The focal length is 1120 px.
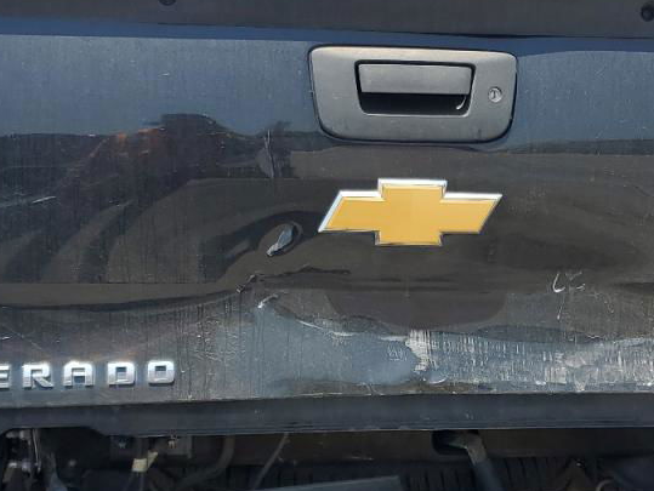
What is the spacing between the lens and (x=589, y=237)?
236cm

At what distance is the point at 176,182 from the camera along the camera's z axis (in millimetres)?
2268

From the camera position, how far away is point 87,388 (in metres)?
2.29

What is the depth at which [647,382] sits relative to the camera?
7.91ft

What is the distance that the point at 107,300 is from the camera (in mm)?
2283

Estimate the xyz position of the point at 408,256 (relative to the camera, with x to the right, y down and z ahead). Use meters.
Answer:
(0.17, 0.02, 2.31)

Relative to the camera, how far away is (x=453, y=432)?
2742 millimetres

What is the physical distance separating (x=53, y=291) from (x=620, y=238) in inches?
46.5

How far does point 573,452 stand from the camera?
2.88 meters

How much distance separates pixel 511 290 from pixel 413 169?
338 mm

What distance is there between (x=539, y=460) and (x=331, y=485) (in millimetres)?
803

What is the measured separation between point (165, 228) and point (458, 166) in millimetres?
605

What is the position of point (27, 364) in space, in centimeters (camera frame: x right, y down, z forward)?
(-60, 24, 227)

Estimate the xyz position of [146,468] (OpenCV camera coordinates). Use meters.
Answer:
(-0.42, 0.52, 2.58)

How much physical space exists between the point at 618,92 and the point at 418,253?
1.81 ft

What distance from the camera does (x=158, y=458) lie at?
2752 millimetres

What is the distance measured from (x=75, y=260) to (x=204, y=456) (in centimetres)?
75

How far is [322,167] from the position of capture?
2274 millimetres
